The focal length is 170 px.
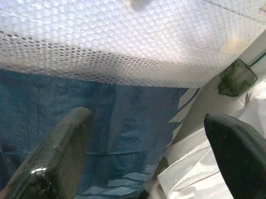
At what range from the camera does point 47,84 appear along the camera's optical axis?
26.8 cm

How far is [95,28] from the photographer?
21.4 centimetres

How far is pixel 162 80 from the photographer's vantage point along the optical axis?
0.341 meters

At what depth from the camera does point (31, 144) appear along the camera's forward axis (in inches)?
12.81

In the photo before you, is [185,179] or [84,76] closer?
[84,76]

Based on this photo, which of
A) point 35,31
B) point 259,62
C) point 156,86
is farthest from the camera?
point 259,62

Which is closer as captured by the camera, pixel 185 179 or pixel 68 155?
pixel 68 155

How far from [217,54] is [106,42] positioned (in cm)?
21.5

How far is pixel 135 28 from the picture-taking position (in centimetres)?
23.4

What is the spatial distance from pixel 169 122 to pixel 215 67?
0.175 m

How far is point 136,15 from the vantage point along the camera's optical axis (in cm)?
22.0

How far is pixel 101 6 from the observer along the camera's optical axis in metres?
0.197

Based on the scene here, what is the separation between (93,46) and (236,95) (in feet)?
1.356

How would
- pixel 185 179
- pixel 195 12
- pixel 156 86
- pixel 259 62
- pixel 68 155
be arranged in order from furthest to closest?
pixel 185 179 → pixel 259 62 → pixel 156 86 → pixel 195 12 → pixel 68 155

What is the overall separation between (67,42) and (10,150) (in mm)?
241

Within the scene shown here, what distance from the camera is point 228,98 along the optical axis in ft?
1.576

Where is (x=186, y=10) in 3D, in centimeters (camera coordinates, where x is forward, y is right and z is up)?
(23.9, 7.7, 13.0)

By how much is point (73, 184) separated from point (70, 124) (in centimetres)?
2.6

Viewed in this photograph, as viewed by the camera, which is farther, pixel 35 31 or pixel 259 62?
pixel 259 62

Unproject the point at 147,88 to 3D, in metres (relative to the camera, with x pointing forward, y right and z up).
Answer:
(0.344, 0.027, 0.025)

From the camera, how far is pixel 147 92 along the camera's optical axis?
35.4 centimetres

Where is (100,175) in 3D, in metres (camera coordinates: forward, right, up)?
(0.463, -0.093, -0.207)

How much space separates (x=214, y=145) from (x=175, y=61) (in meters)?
0.245
